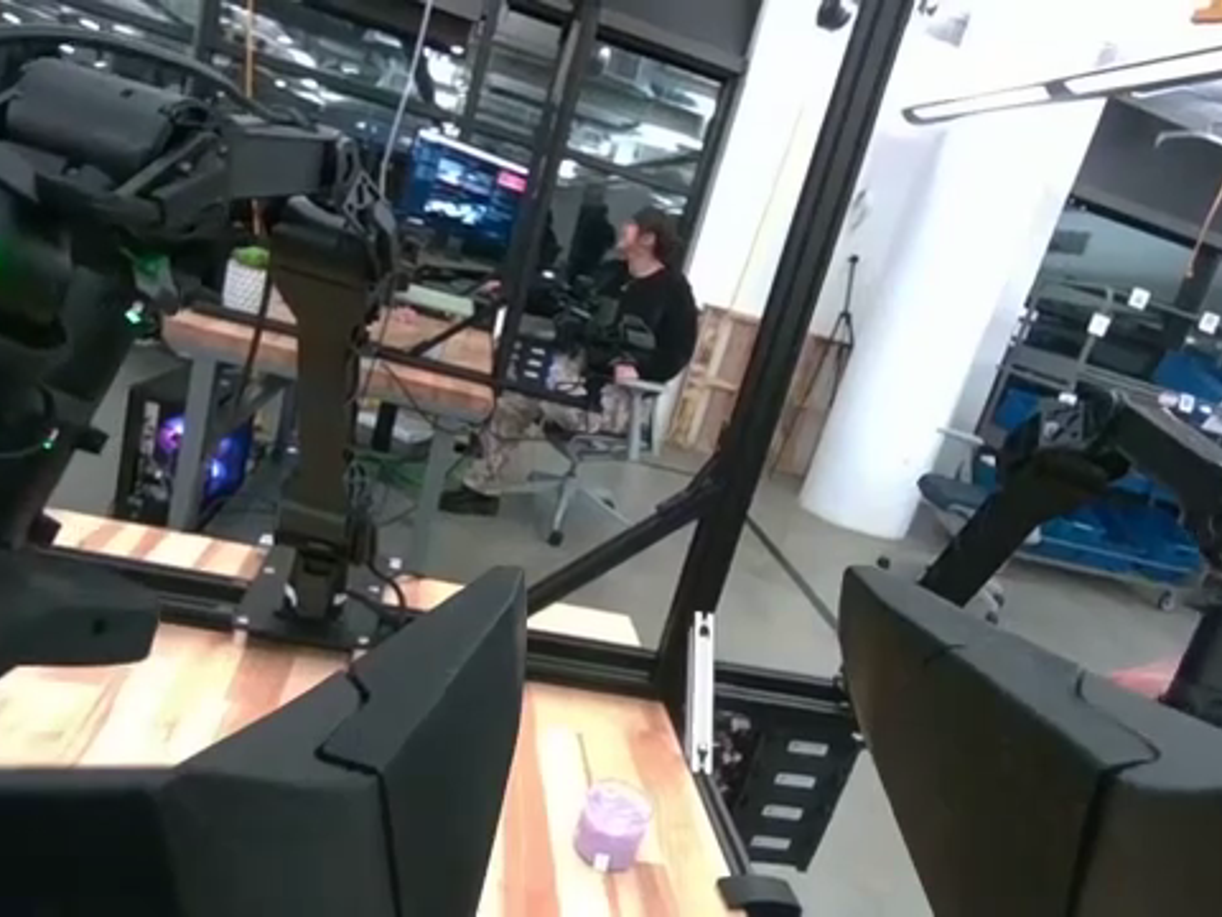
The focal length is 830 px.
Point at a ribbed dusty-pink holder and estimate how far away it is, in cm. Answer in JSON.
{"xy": [617, 813], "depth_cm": 64.6}
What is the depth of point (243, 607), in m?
0.762
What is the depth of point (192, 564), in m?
0.853
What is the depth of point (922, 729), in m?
0.084
